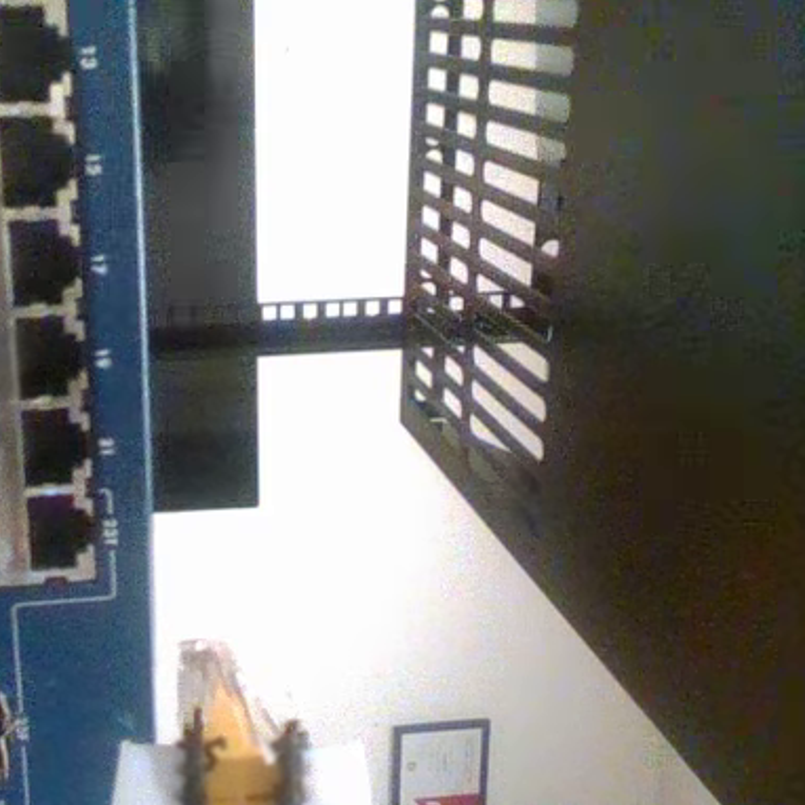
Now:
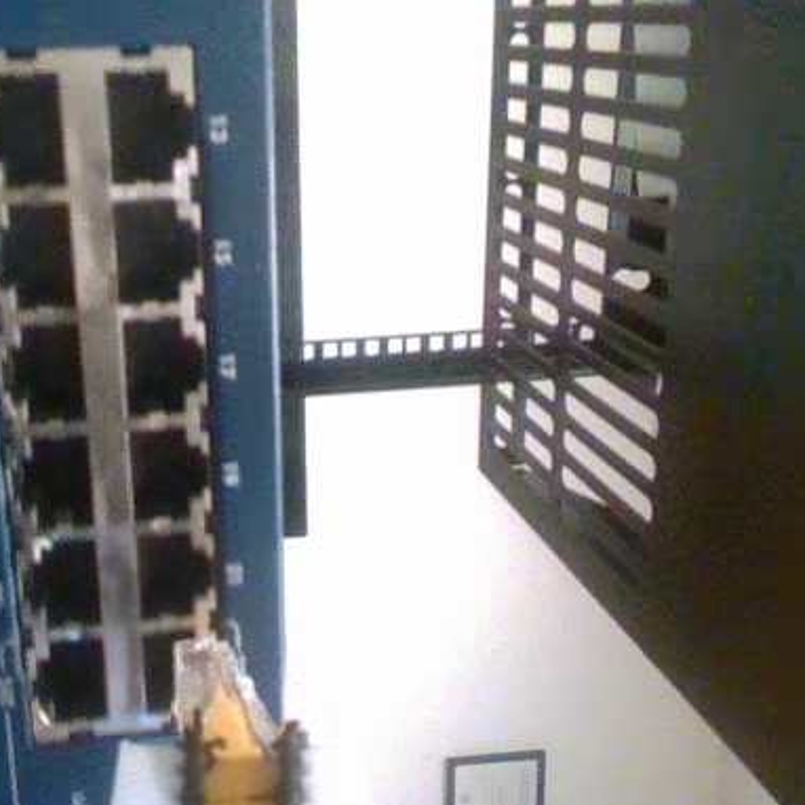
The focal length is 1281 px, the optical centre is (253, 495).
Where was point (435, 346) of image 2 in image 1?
[370, 311]
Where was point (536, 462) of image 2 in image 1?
[450, 413]
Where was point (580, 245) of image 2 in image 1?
[489, 204]
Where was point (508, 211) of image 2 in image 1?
[429, 176]
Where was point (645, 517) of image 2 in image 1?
[538, 457]
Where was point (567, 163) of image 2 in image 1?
[476, 128]
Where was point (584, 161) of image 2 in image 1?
[491, 126]
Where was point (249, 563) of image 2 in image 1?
[120, 438]
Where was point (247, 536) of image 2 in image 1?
[118, 414]
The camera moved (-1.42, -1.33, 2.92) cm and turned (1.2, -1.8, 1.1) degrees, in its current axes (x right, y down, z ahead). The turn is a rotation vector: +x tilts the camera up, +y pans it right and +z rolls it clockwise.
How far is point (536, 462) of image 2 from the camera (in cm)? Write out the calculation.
Match in image 1: (450, 413)
Lens distortion: small
Without the rotation = (450, 413) rotated by (-1.2, 1.8, -1.1) degrees = (490, 435)
Shift in x = 490 − 536 = -46 px
Pixels from centre = 490 − 253 = 237 px
Depth = (focal length × move right − pixels from centre × move ahead) / shift = (1281 × (-1.42) − 237 × 2.92) / (-46) = (-1819.02 − 692.04) / (-46) = -2511.06 / (-46) = 54.6 cm
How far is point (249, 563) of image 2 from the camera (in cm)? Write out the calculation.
Match in image 1: (120, 438)
Lens distortion: small
Without the rotation = (120, 438) rotated by (-1.2, 1.8, -1.1) degrees = (160, 467)
Shift in y = 467 − 563 = -96 px
Pixels from centre = 467 − 495 = -28 px
Depth = (focal length × move down − pixels from centre × move ahead) / shift = (1281 × (-1.33) − (-28) × 2.92) / (-96) = (-1703.73 − (-81.76)) / (-96) = -1621.97 / (-96) = 16.9 cm
